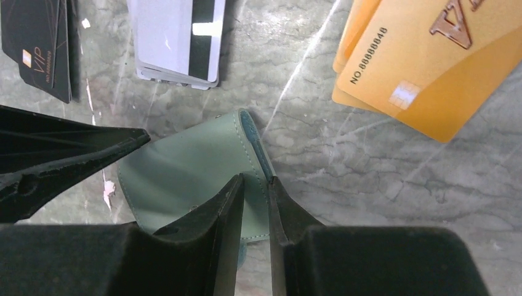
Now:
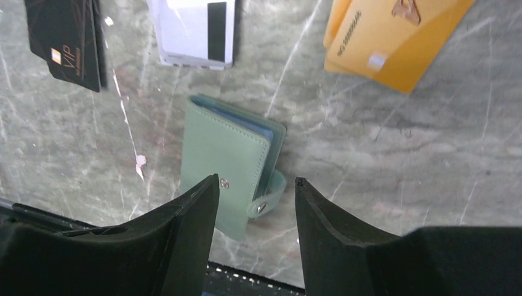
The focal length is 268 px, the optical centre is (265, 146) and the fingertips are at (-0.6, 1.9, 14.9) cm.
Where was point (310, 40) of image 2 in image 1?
[316, 61]
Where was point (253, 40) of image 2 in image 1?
[245, 56]
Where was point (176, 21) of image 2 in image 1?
[156, 27]
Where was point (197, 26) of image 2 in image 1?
[179, 35]
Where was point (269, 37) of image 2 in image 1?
[265, 54]
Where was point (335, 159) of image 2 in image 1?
[339, 217]
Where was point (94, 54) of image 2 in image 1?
[66, 59]
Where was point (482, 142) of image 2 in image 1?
out of view
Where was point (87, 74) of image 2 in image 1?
[56, 82]
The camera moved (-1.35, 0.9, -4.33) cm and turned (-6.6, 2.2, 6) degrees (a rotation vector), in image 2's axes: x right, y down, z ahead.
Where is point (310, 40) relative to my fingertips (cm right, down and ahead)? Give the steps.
Match in image 1: (316, 61)
Lens distortion: small
With the camera's turn undone = (316, 61) rotated by (6.6, -2.2, -6) degrees = (296, 22)
Disparity in y = 22 - 40 = -18 px
Pixels from centre = 22 - 146 = -124 px
Depth = (focal length · move down - pixels from centre · move ahead) / disparity = (268 · 0.9 - (-124) · (-4.33)) / (-18) = (241.2 - 536.92) / (-18) = -295.72 / (-18) = 16.4 cm
Right of the camera = (x - centre x) · depth / focal length = (310 - 265) · 16.4 / 268 = 2.8 cm
Down from the camera = (y - centre y) · depth / focal length = (40 - 146) · 16.4 / 268 = -6.5 cm
From the fingertips = (right, down, depth) - fingertips = (2.8, -6.5, 16.4) - (-0.6, 1.9, 14.9) = (3.4, -8.4, 1.5) cm
Between the fingers? no
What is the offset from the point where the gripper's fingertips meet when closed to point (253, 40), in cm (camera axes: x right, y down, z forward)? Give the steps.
Match in image 1: (245, 56)
Lens distortion: small
With the camera's turn undone = (245, 56) rotated by (6.6, -2.2, -6) degrees = (222, 23)
Disparity in x = 222 - 253 = -31 px
Pixels from centre = 222 - 265 = -43 px
Depth = (focal length · move right - pixels from centre · move ahead) / disparity = (268 · (-1.35) - (-43) · (-4.33)) / (-31) = (-361.8 - 186.19) / (-31) = -547.99 / (-31) = 17.7 cm
Right of the camera = (x - centre x) · depth / focal length = (253 - 265) · 17.7 / 268 = -0.8 cm
Down from the camera = (y - centre y) · depth / focal length = (40 - 146) · 17.7 / 268 = -7.0 cm
From the fingertips = (right, down, depth) - fingertips = (-0.8, -7.0, 17.7) - (-0.6, 1.9, 14.9) = (-0.2, -8.9, 2.8) cm
Between the fingers? no
